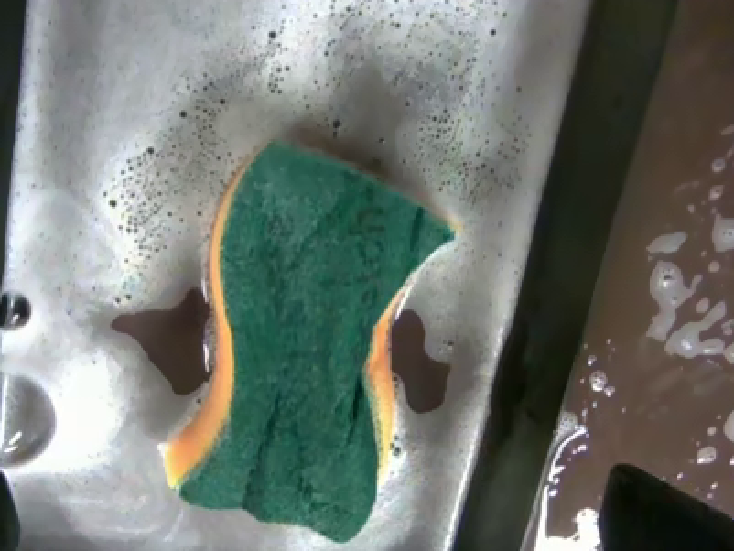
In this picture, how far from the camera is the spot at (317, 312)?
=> Approx. 6.7in.
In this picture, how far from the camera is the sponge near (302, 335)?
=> Approx. 6.7in.
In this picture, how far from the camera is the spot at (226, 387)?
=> Approx. 6.7in.
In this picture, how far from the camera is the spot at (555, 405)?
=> Approx. 8.3in.
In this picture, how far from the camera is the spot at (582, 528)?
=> Approx. 9.5in.
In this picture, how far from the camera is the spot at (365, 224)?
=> Approx. 6.6in.
